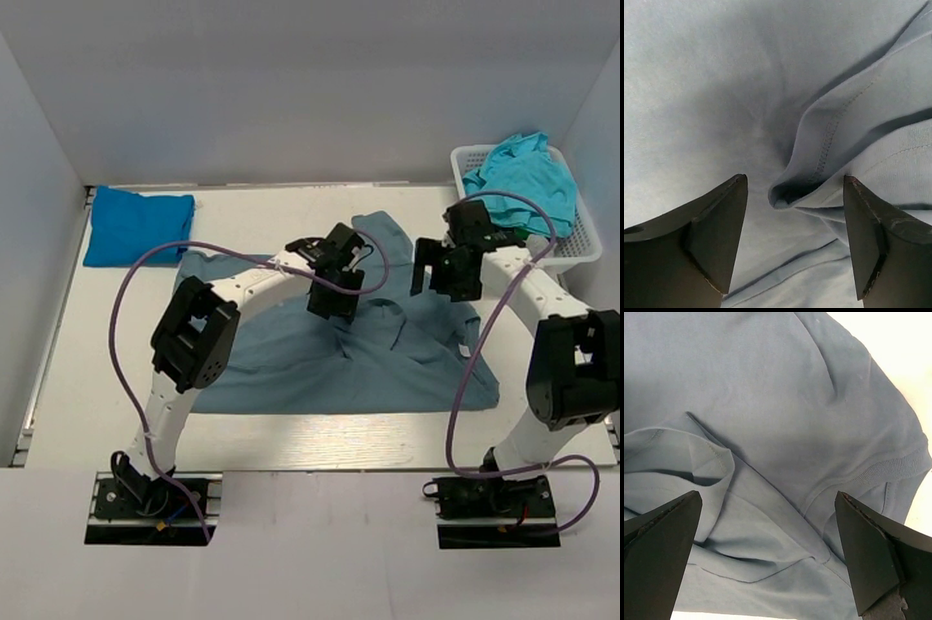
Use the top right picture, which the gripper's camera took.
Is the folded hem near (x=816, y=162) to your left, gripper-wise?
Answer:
no
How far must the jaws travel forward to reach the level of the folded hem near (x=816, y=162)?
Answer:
about 0.9cm
